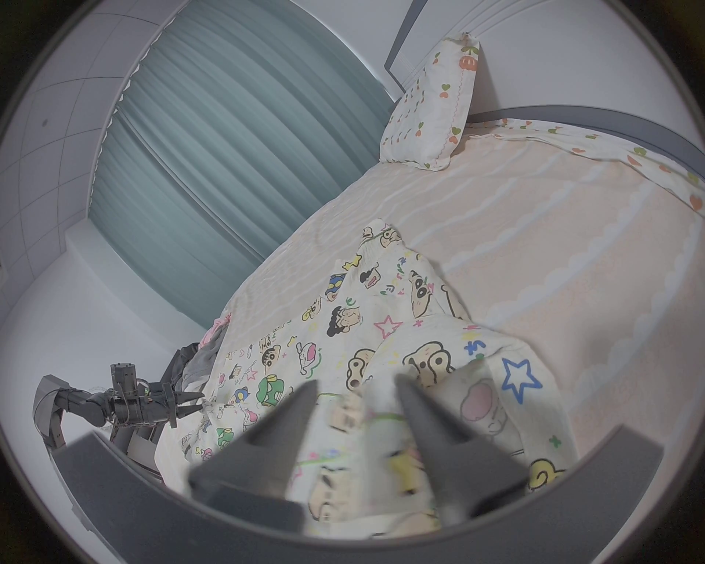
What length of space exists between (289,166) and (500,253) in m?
1.541

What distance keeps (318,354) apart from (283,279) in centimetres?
42.4

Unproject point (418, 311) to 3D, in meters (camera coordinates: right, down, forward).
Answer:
(0.058, 0.026, 0.162)

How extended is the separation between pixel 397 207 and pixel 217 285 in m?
2.166

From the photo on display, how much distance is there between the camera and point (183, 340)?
1.912m

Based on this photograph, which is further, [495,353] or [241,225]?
[241,225]

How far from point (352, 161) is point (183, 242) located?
179.5cm

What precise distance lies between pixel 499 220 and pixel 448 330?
0.163 meters

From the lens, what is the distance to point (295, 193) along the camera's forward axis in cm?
140.3

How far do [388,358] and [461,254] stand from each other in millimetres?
135

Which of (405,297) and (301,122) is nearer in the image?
(405,297)

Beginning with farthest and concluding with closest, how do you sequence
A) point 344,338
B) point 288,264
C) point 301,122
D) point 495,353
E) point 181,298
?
point 181,298
point 301,122
point 288,264
point 344,338
point 495,353

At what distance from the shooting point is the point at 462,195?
262 mm

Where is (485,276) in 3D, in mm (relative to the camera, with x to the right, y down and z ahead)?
(124, -6, 154)

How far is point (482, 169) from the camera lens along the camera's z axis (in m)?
0.267

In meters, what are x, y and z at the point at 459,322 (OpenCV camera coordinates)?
(0.075, 0.028, 0.122)

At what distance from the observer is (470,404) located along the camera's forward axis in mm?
91

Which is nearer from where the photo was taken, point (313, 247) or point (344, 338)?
point (344, 338)

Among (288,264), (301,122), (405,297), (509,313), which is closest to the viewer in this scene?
(509,313)

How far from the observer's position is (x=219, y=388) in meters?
0.367

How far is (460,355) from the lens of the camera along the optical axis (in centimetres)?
9.8

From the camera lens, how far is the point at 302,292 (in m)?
0.416

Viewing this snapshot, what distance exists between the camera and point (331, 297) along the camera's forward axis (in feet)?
0.961
